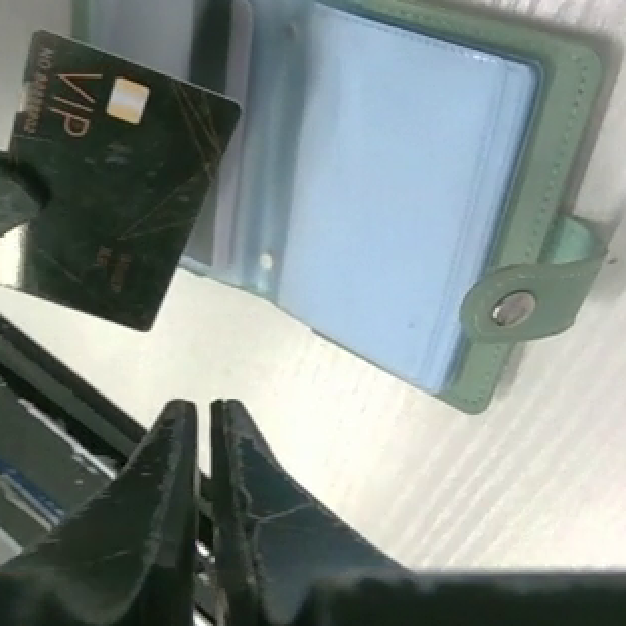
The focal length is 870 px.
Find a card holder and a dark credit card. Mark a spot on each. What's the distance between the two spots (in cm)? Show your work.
Card holder: pixel (377, 222), depth: about 23.4 cm
Dark credit card: pixel (123, 133), depth: about 22.8 cm
Gap across the image: about 7.1 cm
Depth gap = 23.4 - 22.8 = 0.6 cm
Straight-line distance = sqrt(gap across the image^2 + depth gap^2) = sqrt(7.1^2 + 0.6^2) = 7.1 cm
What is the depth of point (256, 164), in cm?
25.4
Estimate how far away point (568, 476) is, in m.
0.243
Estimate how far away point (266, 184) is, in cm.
25.4
